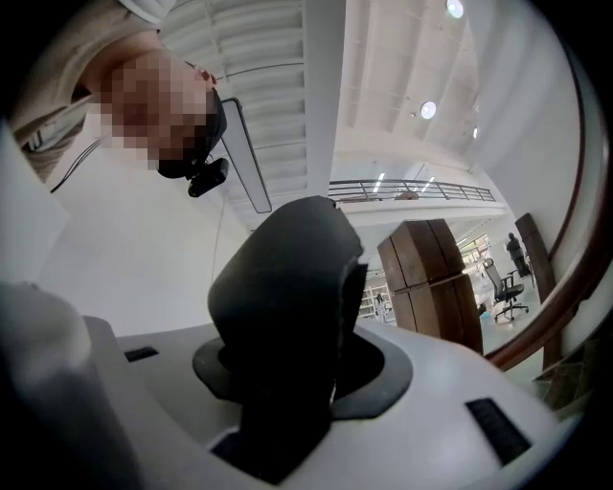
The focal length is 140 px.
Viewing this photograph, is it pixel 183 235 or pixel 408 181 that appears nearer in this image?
pixel 183 235

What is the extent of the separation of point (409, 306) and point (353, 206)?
250.5 centimetres

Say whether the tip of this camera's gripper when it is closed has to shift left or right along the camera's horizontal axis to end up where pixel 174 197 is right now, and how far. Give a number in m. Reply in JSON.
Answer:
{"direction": "left", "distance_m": 1.048}

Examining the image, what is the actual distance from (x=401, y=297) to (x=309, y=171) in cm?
152.9

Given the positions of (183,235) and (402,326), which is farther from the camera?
(183,235)

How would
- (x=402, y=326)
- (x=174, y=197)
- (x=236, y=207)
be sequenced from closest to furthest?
(x=402, y=326), (x=174, y=197), (x=236, y=207)

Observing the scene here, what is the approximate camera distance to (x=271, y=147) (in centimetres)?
127.4

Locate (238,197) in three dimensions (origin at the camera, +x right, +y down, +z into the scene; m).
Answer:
(-0.922, -0.619, 1.831)

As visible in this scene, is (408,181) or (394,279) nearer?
(394,279)

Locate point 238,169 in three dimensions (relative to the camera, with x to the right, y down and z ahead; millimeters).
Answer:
(-563, -612, 1074)

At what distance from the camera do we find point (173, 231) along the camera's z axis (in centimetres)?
87.8

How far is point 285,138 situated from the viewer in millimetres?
1206

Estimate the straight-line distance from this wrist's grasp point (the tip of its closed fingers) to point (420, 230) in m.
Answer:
0.338

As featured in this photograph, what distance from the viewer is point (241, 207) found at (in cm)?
201.4

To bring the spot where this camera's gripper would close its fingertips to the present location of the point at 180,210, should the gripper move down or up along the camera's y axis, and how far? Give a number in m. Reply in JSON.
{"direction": "up", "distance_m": 0.324}

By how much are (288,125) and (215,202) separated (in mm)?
1164

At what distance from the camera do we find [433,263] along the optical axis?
0.248 meters

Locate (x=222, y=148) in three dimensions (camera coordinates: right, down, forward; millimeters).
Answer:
(-830, -935, 1171)

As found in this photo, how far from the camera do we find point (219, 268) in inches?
58.03

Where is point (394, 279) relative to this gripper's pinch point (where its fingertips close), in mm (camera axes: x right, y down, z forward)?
(244, 48, 242)

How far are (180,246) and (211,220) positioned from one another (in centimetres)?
55.0

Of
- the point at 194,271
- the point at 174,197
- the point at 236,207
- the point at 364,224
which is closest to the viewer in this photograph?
the point at 174,197

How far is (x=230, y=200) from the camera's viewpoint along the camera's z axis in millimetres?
1839

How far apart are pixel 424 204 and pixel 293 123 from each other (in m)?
3.081

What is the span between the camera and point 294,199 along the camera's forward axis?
2.022 meters

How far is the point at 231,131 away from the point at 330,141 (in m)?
0.802

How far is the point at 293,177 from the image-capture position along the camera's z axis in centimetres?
167.3
